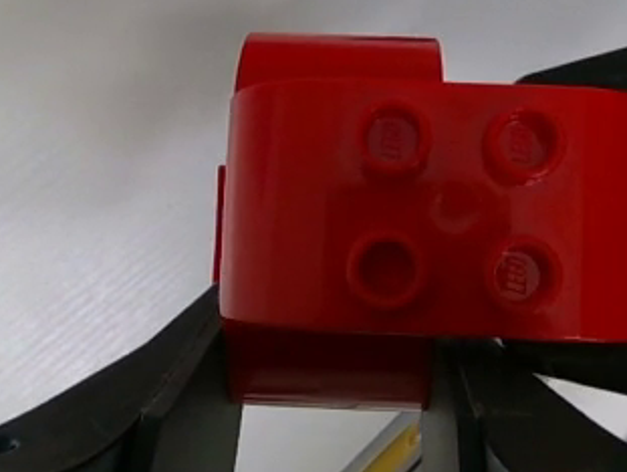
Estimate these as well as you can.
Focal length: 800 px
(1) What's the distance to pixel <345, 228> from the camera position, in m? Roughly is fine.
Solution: Pixel <345, 228> is at a depth of 0.10 metres.
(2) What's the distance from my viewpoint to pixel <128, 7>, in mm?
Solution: Looking through the camera, pixel <128, 7> is about 243 millimetres away.
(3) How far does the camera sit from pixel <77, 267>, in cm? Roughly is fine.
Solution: The range from the camera to pixel <77, 267> is 26 centimetres.
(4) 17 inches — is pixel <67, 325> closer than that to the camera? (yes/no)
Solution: yes
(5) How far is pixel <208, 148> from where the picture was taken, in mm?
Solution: In this image, the depth of pixel <208, 148> is roughly 266 millimetres.
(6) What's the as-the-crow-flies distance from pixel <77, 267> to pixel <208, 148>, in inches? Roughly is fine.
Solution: Measured in 3D, the distance from pixel <77, 267> to pixel <208, 148> is 2 inches.
